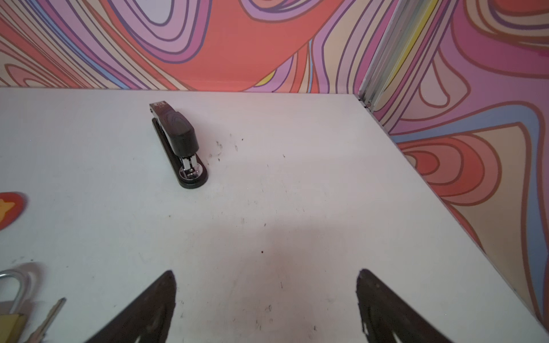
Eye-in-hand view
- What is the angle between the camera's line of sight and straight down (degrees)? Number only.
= 42
